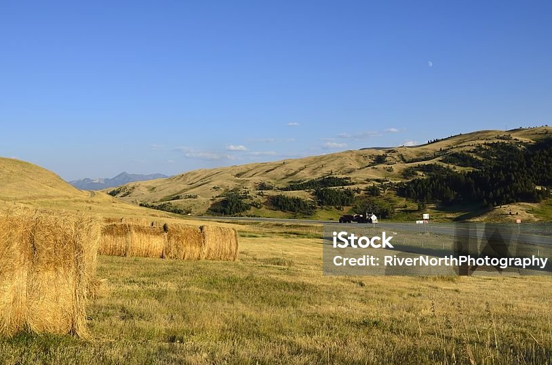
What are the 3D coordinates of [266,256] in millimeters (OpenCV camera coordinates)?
(-534, 4149, 26299)

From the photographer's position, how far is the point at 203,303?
38.9ft

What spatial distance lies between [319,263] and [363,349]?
53.5 feet

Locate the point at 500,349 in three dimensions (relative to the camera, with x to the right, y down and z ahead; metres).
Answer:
(3.82, 2.85, 8.20)

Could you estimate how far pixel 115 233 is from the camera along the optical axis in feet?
73.4

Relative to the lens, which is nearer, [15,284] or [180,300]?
[15,284]

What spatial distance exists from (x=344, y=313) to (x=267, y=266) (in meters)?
10.4

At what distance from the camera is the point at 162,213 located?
70.8m

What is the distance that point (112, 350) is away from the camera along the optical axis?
7.42 meters

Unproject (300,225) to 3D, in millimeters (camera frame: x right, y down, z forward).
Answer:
(3246, 5687, 62503)

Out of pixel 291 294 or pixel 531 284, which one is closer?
pixel 291 294

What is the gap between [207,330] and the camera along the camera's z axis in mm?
9355

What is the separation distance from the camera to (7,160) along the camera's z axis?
6866 cm

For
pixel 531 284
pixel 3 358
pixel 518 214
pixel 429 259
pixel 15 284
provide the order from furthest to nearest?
pixel 518 214 → pixel 429 259 → pixel 531 284 → pixel 15 284 → pixel 3 358

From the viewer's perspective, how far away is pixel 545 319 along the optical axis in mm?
12002

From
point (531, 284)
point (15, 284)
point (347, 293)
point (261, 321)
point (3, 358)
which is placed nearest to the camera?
point (3, 358)

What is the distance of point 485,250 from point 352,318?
2082 centimetres

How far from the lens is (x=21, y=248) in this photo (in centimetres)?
874

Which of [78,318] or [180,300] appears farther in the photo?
[180,300]

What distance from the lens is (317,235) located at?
1943 inches

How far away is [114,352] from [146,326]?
2.06 metres

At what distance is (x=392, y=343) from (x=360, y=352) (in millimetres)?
1480

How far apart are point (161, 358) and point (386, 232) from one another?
41045 millimetres
